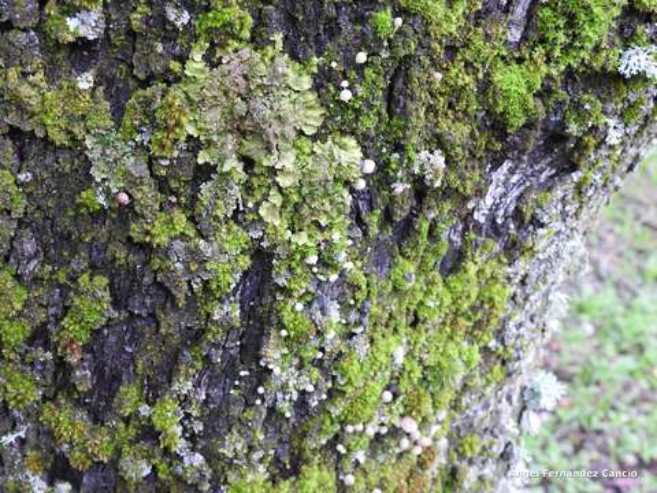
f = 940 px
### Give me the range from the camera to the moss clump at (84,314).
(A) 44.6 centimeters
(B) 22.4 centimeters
(A) 44.6 centimeters

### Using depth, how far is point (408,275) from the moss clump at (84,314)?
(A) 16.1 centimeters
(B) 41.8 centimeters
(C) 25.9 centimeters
(A) 16.1 centimeters

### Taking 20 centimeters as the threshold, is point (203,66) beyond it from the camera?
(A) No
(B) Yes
(B) Yes

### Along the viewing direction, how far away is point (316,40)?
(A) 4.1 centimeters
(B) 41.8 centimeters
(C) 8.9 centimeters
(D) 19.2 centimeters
(B) 41.8 centimeters

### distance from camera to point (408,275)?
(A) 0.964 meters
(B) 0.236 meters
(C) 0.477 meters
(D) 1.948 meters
(C) 0.477 meters

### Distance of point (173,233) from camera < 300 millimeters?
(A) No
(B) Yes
(A) No

